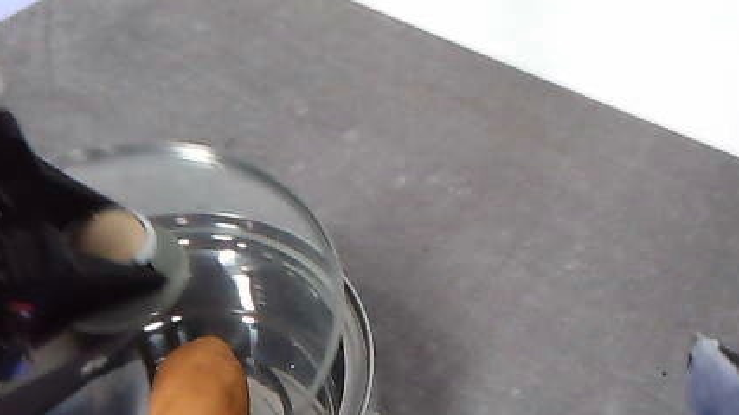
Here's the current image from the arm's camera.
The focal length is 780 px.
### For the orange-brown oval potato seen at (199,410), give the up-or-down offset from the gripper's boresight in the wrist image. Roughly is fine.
Target offset 21 centimeters down.

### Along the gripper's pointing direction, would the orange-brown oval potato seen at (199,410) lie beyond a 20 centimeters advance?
Yes

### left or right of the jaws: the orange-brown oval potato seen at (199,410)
Left, I think.

